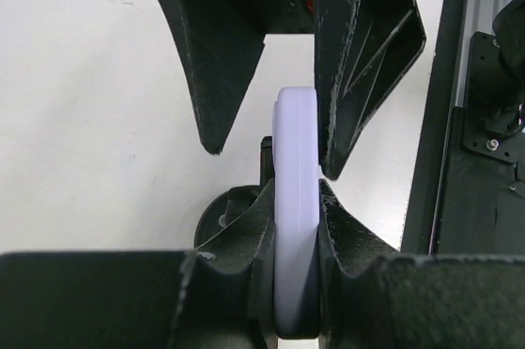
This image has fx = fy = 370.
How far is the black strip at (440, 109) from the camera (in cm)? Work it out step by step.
Physical size ≈ 3.1 cm
Edges: (425, 107), (449, 111)
Apparent size = √((449 − 425)² + (111 − 107)²) = 24 px
Depth = focal length × physical size / apparent size = 370 × 3.1 / 24 = 47.8 cm
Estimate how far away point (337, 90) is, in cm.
14.3
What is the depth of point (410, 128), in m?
0.454
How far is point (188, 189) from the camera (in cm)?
38.9
